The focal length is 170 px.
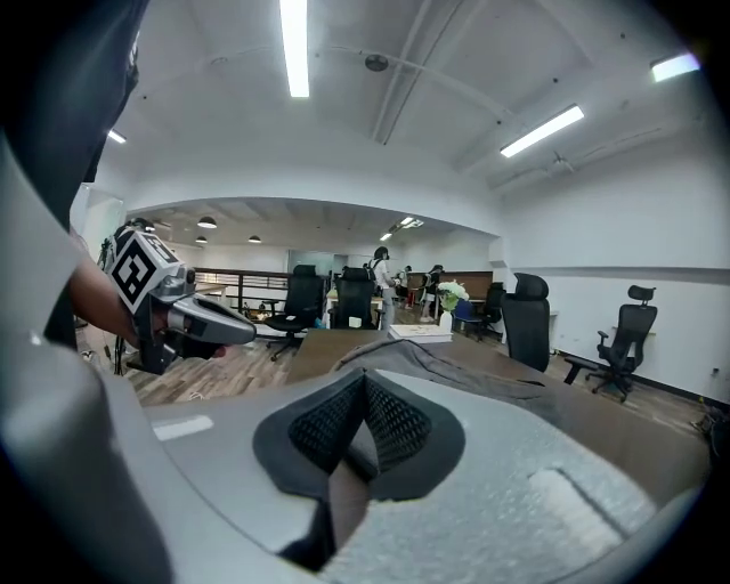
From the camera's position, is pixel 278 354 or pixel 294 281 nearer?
pixel 278 354

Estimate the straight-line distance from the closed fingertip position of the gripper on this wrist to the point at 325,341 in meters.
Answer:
0.613

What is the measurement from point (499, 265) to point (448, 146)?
2550mm

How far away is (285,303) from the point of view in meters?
2.119

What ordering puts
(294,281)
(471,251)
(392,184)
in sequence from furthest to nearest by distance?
(471,251)
(392,184)
(294,281)

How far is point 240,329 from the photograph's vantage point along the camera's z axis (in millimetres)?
177

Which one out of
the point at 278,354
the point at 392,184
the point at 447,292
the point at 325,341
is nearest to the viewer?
the point at 325,341

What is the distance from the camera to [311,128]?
2.194 metres

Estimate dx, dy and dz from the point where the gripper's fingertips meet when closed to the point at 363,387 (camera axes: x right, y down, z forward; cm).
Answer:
(0.6, 1.1, -0.8)

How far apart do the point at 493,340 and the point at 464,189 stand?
9.733 ft

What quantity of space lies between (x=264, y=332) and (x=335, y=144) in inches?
122.26

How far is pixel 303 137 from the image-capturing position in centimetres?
219.8

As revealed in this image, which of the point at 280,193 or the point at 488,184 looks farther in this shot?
the point at 488,184

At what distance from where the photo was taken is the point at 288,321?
189.8cm

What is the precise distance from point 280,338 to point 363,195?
2407 millimetres

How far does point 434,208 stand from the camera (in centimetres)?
268.1

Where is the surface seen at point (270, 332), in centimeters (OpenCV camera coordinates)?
(-132.9, 66.3, 220.7)

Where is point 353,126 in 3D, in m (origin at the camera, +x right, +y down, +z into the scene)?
(-0.197, -2.572, 2.185)

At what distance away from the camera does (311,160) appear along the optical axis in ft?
7.486

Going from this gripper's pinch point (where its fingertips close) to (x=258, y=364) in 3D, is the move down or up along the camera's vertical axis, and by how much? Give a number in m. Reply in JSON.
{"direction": "down", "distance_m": 0.774}

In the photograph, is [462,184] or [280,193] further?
[462,184]

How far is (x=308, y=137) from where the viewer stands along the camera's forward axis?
2213 mm

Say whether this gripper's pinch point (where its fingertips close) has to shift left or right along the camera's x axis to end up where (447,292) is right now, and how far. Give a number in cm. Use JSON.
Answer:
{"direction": "right", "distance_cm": 42.8}

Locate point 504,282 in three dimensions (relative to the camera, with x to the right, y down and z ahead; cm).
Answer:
(288.8, -6.5, 300.1)

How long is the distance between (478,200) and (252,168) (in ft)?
13.410

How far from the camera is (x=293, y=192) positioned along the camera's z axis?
2287 mm

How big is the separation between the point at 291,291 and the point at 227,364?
114.5cm
